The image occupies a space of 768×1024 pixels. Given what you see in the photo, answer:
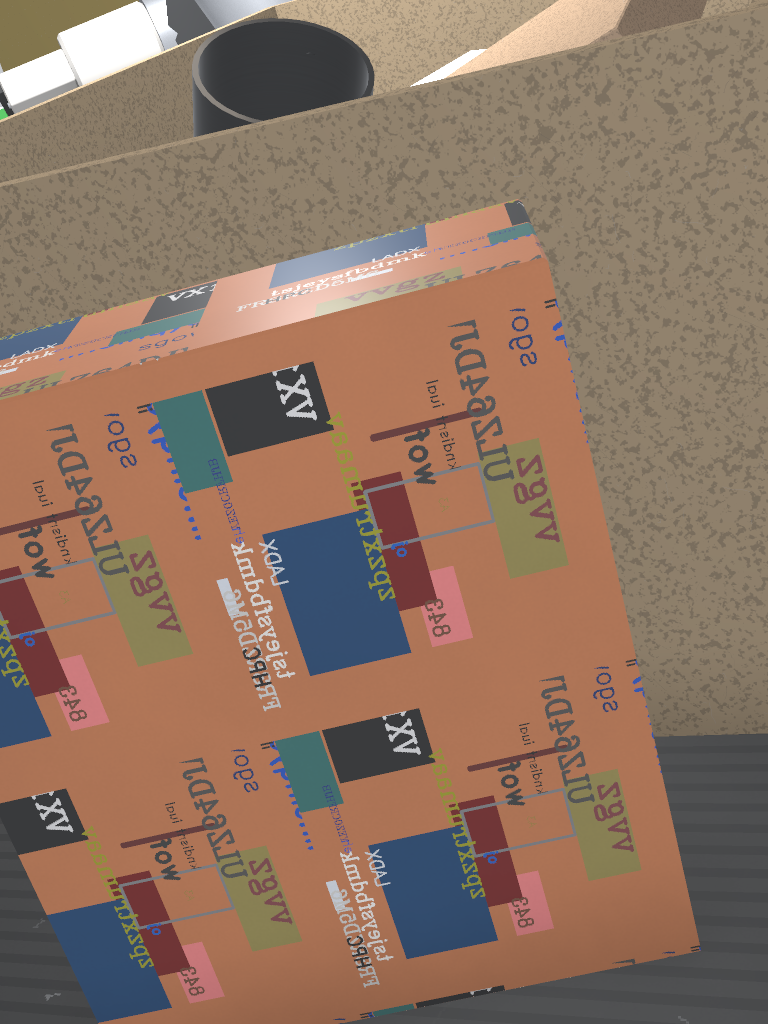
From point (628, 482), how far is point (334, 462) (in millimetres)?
136

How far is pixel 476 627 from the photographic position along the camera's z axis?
0.317 m

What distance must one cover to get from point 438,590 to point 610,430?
4.39 inches

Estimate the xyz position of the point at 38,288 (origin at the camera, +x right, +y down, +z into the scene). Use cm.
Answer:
(-11.3, -7.3, 43.9)

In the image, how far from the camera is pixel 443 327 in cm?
28.7

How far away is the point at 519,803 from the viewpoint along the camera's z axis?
1.110ft

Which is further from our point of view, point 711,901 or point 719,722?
point 719,722

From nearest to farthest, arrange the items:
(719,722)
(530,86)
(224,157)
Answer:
(530,86), (224,157), (719,722)

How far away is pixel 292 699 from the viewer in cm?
32.6

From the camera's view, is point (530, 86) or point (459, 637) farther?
point (530, 86)

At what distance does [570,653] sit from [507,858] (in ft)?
0.204

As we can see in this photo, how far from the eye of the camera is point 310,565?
12.22 inches

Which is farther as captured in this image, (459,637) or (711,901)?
(711,901)

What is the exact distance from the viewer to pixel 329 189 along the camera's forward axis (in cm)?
39.2

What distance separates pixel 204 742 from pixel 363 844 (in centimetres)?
5.0

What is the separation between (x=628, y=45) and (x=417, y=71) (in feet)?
2.125

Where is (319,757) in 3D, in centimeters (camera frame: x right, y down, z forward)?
(-1.6, 6.1, 33.3)

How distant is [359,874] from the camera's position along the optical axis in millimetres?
348

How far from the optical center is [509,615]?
31.6 cm

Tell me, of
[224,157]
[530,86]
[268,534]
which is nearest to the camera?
[268,534]

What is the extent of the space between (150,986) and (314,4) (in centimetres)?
77.6

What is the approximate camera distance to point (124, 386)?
0.960 feet

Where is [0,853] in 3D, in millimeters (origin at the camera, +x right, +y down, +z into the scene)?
(-139, 124, 489)
